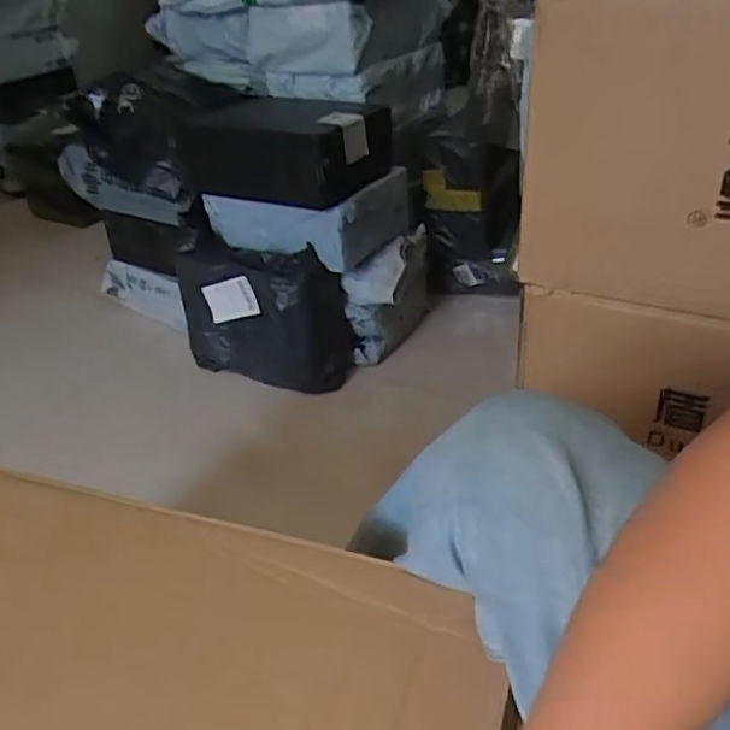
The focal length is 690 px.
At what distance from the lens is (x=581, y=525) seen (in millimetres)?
377

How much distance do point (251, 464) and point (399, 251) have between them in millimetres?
532

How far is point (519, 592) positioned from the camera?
15.94 inches

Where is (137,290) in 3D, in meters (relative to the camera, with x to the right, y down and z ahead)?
(-0.535, -0.175, 1.620)

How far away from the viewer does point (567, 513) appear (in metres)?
0.384

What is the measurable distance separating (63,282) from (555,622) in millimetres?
1753

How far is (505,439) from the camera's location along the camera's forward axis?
43.2 centimetres

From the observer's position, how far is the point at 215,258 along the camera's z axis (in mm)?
1325

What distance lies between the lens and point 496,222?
1581 mm

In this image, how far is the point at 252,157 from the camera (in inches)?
47.33

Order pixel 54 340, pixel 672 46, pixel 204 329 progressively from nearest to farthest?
pixel 672 46 < pixel 204 329 < pixel 54 340

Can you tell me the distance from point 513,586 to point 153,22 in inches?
65.72

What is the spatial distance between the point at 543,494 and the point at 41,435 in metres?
1.729

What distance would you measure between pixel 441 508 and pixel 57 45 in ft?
8.319

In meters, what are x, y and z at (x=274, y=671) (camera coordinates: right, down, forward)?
(-0.061, 0.206, 0.462)

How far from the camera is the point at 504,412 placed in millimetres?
449

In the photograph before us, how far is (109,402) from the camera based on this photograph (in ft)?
5.913

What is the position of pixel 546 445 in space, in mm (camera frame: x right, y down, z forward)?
(110, 49, 417)

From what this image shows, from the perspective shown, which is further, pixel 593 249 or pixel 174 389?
pixel 174 389

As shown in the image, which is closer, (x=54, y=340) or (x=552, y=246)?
(x=552, y=246)

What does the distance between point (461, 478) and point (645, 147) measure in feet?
1.610

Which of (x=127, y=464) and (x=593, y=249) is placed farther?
(x=127, y=464)

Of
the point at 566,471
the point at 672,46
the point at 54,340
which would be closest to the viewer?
the point at 566,471
